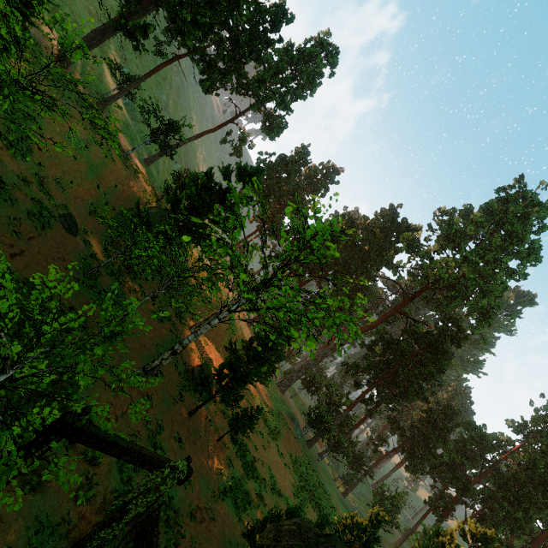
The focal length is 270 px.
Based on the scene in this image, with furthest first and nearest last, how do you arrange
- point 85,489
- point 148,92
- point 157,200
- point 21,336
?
point 148,92, point 157,200, point 21,336, point 85,489

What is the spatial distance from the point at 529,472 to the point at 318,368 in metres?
39.6

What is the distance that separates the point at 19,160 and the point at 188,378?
18.1 metres

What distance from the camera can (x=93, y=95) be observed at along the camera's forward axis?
30.1 metres

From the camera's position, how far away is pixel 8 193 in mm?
13852

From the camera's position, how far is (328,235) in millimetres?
15867

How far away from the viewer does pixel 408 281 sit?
64812mm

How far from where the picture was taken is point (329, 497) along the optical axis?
30.6m

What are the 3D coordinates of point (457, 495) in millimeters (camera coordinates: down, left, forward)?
(33676, -27944, 41688)

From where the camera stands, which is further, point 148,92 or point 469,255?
point 148,92

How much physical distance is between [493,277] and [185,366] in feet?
144

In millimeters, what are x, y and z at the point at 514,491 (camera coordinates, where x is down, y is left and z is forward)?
(30078, -33282, 37969)

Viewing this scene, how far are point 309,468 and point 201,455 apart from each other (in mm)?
21870

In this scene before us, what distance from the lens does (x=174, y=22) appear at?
84.8 ft

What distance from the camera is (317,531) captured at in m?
9.98

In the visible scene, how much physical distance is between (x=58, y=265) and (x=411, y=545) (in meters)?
80.6

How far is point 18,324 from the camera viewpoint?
10023 mm

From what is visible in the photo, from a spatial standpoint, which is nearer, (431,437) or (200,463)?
(200,463)

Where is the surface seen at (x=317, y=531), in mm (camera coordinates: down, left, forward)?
(9376, -1576, 9984)

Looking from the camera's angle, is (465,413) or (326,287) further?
(465,413)

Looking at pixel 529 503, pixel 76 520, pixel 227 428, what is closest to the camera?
pixel 76 520

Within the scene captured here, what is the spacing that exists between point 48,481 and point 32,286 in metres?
8.03

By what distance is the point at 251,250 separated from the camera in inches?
1104
